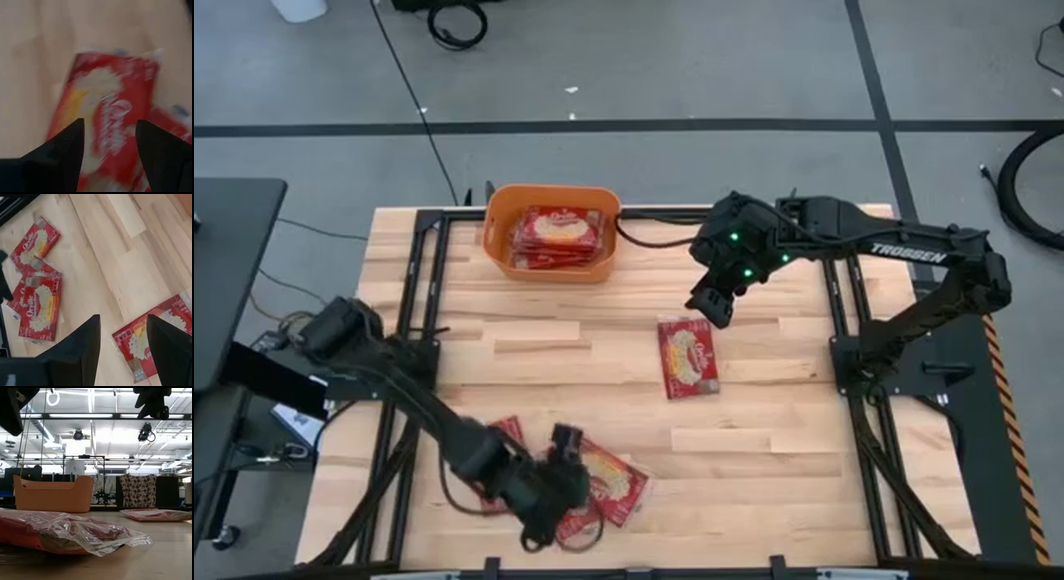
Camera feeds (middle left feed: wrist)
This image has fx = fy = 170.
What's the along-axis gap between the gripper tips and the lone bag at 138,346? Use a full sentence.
The approach depth from the fingertips to the lone bag at 138,346 is about 0.193 m.

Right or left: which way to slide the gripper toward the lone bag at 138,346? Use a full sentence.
Relative to my fingers, the lone bag at 138,346 is on my right.

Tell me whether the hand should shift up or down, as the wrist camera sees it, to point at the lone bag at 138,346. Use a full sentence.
For the fingers to point right at the lone bag at 138,346, the wrist-cam view says move down.

